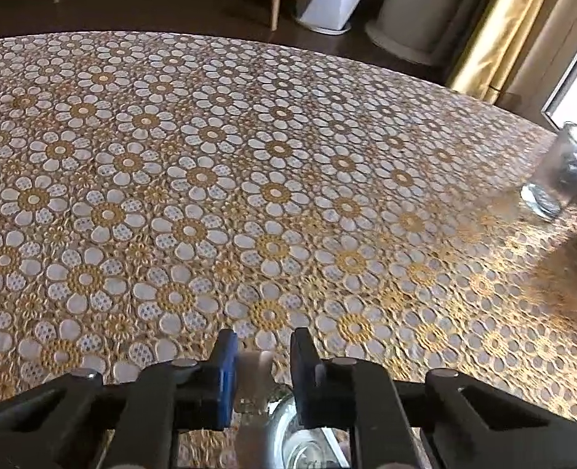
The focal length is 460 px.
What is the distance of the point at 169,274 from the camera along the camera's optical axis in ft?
0.784

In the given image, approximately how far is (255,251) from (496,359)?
0.540 ft

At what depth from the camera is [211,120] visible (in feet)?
1.081

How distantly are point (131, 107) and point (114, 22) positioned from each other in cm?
126.1

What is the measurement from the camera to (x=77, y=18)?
1299 millimetres

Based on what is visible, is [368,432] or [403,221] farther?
[403,221]

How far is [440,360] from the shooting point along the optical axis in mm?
249

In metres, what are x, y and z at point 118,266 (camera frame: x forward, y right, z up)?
(0.232, -0.090, -0.017)

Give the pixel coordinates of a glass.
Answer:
[566, 172]

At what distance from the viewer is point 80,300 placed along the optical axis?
21.4cm

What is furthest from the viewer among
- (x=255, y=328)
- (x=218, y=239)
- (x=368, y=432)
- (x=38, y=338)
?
(x=218, y=239)

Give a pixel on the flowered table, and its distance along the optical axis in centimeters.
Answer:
(145,190), 27.1 centimeters

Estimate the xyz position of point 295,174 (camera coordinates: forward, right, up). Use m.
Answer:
(0.316, 0.005, 0.041)

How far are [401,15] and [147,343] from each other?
1706mm

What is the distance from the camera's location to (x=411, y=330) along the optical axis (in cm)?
25.8

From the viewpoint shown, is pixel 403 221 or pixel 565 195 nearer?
pixel 403 221

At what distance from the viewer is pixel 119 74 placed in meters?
0.340

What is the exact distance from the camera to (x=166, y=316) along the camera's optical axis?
223 millimetres
